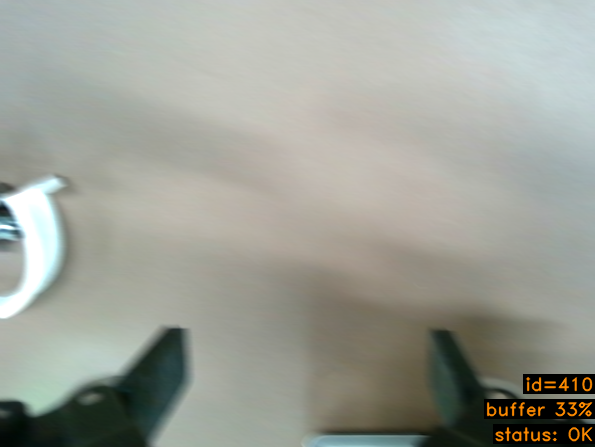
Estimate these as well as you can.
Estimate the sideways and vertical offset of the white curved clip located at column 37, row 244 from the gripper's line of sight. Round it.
20 centimeters to the left, 2 centimeters up

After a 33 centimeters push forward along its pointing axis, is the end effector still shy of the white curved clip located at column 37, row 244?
No

